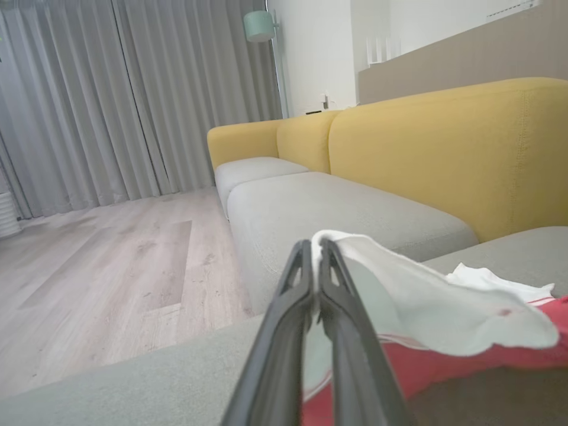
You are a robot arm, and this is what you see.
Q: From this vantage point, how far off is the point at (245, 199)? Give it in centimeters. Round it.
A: 119 cm.
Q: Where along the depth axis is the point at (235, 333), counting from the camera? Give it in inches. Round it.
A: 15 in.
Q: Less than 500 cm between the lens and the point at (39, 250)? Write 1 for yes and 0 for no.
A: 1
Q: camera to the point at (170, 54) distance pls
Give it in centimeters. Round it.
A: 314 cm.
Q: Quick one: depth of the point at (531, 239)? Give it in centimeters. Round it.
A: 49 cm.
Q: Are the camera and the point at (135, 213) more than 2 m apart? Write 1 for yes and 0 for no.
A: 1
